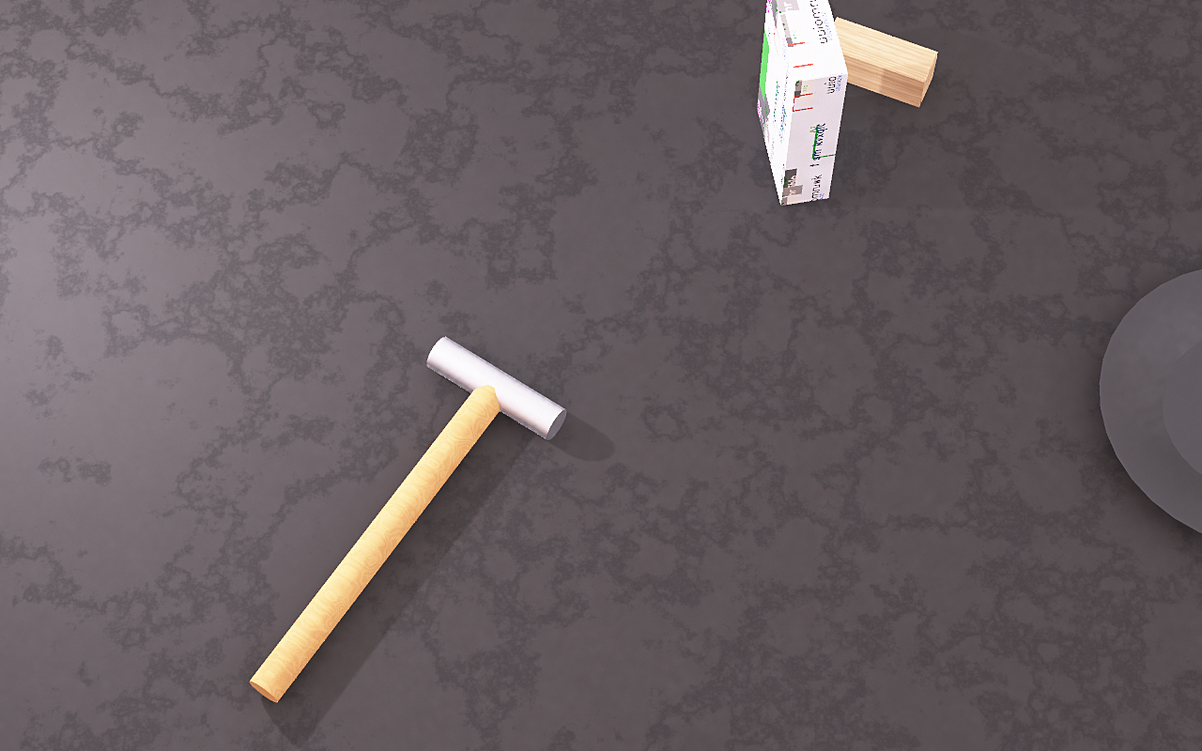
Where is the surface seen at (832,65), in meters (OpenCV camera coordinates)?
(0.167, -0.223, 1.573)

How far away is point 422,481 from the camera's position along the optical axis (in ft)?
5.241

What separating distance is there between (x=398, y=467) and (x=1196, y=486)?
58.9 centimetres

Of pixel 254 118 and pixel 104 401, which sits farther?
pixel 254 118

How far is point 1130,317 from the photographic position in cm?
165.5

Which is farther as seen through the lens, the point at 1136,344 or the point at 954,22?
the point at 954,22

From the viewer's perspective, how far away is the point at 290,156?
175.1cm

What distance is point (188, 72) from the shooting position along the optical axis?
178.7cm

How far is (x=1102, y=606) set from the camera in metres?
1.575

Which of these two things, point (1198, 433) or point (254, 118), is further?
point (254, 118)

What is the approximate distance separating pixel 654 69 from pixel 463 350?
30.6 cm

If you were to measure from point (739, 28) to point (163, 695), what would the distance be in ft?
2.329

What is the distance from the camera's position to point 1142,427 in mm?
1625

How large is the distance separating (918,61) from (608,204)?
272 millimetres

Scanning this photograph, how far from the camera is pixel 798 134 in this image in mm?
1633

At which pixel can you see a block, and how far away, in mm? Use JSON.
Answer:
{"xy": [886, 62], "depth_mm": 1739}

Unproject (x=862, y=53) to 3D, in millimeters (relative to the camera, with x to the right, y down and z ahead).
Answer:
(209, -256, 1743)

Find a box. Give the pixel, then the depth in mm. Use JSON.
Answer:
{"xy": [801, 97], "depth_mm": 1587}

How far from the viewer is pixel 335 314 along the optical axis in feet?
5.537
